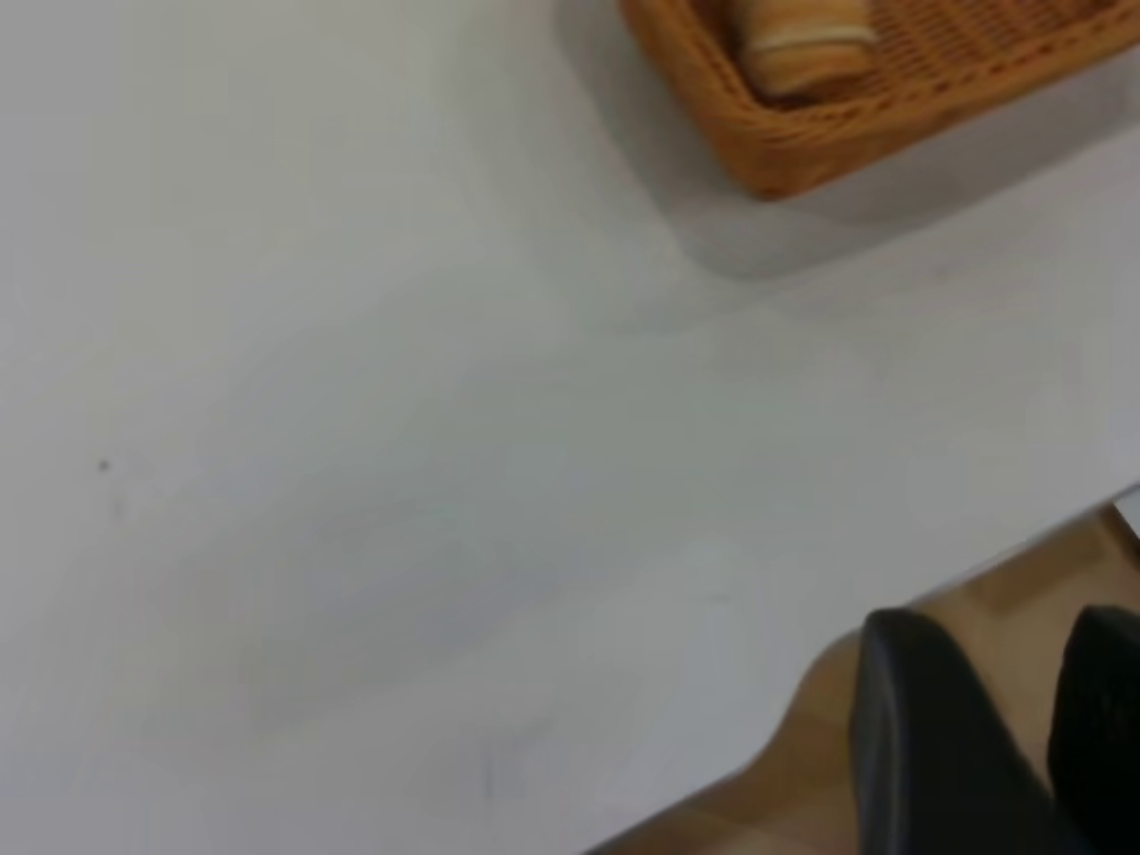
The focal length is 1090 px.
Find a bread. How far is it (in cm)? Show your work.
Pixel: (806, 45)
Opposite edges: (740, 49), (866, 49)
Apparent span = 866 - 740 = 126 px
Physical span ≈ 5.4 cm
Depth = focal length · physical span / apparent span = 1090 · 5.4 / 126 = 46.7 cm
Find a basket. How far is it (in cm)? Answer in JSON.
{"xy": [857, 145], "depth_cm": 42.0}
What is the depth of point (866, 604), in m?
0.42
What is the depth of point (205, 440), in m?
0.46
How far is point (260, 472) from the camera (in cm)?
45.4
